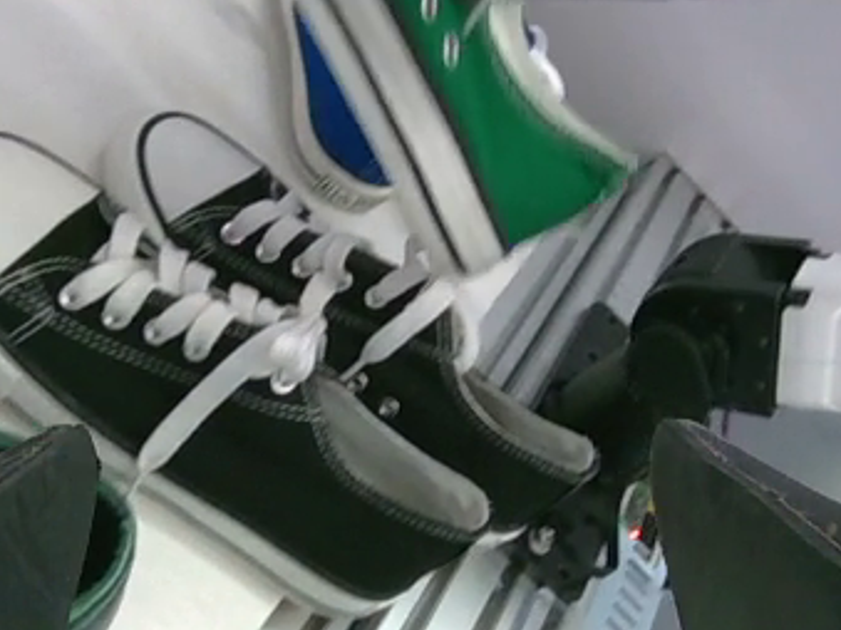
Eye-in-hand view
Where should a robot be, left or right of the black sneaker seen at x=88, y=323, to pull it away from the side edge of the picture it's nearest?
right
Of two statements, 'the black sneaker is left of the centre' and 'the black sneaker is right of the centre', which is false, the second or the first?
the second
